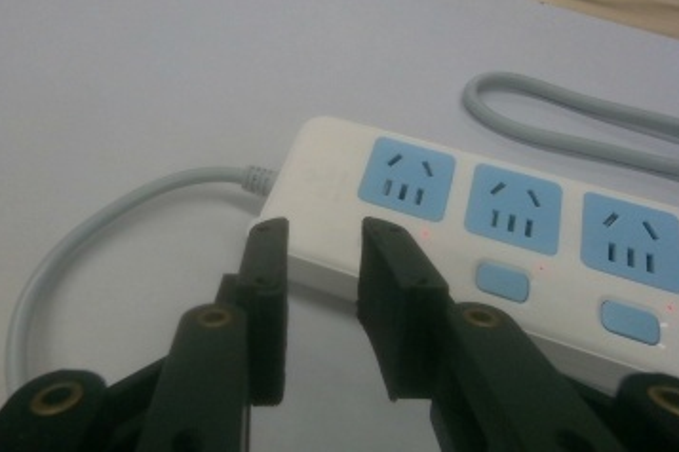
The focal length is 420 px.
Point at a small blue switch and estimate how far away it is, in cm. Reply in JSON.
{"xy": [503, 282], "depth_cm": 14.6}
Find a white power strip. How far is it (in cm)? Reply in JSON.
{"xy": [554, 247], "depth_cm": 15.1}
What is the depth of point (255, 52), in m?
0.247
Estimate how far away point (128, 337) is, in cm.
16.9
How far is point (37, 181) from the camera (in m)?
0.207
